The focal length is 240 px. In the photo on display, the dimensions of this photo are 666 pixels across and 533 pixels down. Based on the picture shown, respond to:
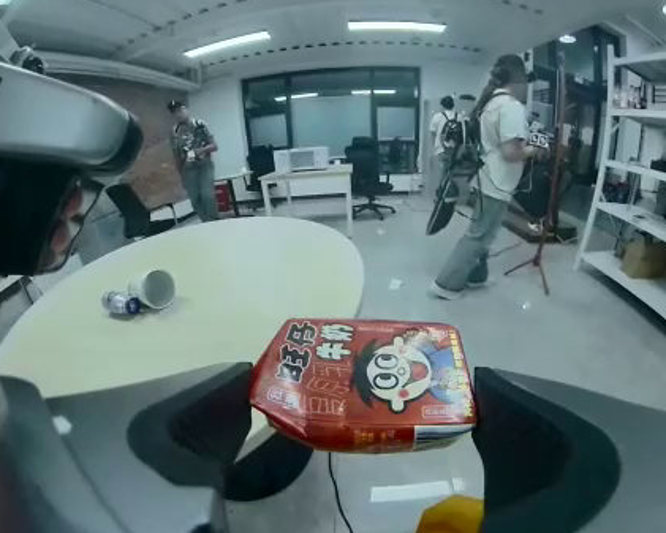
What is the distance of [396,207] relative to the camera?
12.000 ft

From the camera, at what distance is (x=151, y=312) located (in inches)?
16.35

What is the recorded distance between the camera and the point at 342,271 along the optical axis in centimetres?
49.9

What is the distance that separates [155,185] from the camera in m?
3.540

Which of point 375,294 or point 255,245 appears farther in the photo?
point 375,294

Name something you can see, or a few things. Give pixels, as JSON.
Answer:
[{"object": "red snack pack", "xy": [364, 385]}]

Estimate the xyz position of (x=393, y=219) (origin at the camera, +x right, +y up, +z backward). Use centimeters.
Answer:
(81.9, 65.4, -317.5)

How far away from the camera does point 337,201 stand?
4333 millimetres

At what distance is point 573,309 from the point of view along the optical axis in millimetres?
1154

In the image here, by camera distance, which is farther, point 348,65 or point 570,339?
point 348,65

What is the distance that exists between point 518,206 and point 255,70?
527.0 cm

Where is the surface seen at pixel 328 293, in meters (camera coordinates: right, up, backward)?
(-0.009, -0.048, -0.432)

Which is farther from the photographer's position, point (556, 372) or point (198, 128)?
point (198, 128)

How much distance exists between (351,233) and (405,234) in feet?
2.029

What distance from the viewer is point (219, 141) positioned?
4474 millimetres

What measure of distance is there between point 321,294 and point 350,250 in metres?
0.188

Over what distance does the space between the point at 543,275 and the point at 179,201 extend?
541.8 centimetres

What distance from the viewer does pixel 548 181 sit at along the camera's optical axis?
1.238 metres
